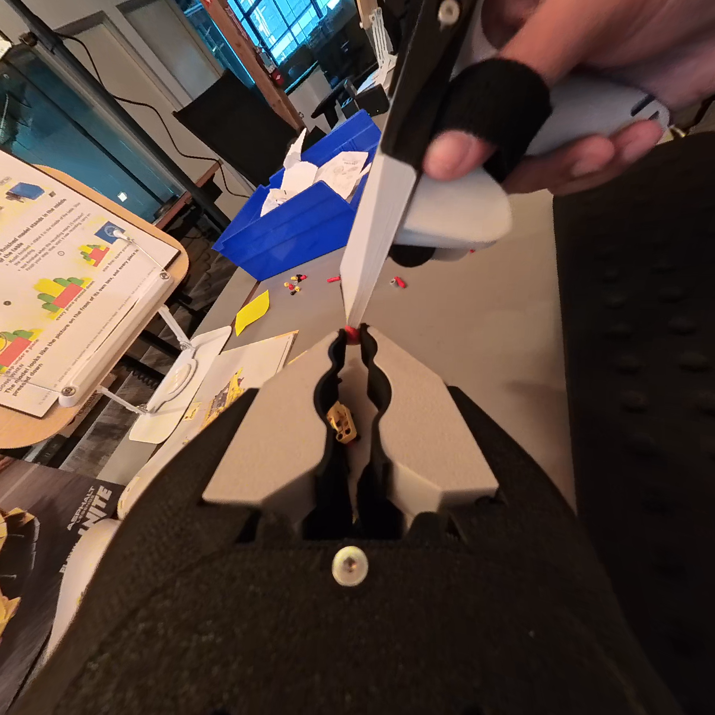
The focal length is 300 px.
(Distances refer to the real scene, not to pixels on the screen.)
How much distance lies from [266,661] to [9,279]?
53.7 cm

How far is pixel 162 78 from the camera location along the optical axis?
3.882 meters

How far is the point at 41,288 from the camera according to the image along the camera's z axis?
37.5 centimetres

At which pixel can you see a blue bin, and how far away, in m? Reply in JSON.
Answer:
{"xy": [301, 224], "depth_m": 0.454}

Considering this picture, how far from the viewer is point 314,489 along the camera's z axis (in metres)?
0.070

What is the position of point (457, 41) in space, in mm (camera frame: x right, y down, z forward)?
(30, -94, 89)

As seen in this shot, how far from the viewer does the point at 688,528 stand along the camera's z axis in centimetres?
11.3

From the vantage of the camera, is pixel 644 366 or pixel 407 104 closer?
pixel 407 104

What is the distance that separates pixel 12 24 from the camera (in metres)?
2.736

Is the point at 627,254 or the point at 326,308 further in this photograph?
the point at 326,308

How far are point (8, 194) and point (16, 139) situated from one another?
4.829 m

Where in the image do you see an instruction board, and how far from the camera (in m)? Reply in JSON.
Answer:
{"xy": [77, 278], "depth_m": 0.397}

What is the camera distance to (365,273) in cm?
12.0

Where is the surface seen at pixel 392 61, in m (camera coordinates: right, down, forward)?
(0.121, -1.018, 1.032)

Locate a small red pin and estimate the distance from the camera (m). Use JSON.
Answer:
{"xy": [351, 335], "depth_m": 0.138}

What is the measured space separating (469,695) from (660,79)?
0.184m

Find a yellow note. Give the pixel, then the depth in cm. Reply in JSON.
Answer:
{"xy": [253, 311], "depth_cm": 53.6}

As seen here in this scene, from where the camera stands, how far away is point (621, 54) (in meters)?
0.097

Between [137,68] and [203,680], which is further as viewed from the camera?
[137,68]

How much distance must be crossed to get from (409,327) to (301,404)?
0.218 m

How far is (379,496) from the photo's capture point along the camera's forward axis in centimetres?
21.1
